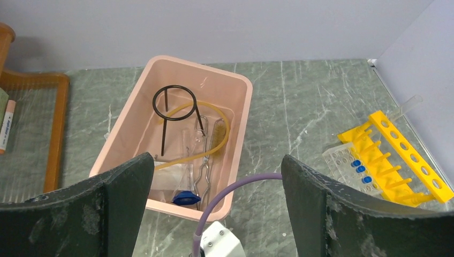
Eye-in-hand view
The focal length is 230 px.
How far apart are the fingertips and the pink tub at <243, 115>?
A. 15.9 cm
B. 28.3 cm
B
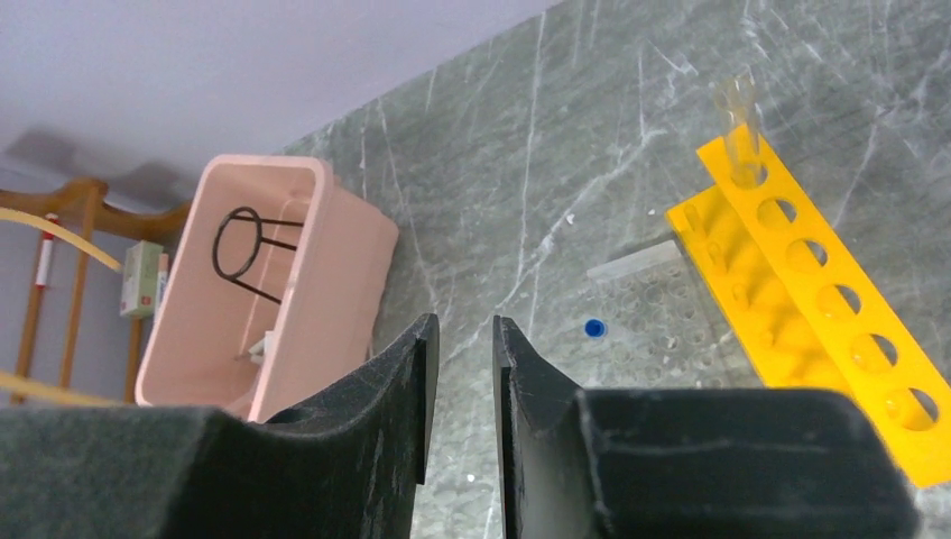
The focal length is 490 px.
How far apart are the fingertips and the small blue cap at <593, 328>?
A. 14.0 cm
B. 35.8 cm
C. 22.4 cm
C
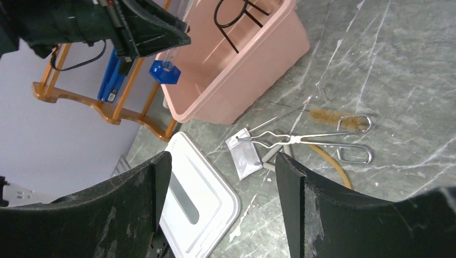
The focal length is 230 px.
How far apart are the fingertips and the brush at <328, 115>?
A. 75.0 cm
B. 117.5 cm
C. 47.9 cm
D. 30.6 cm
D
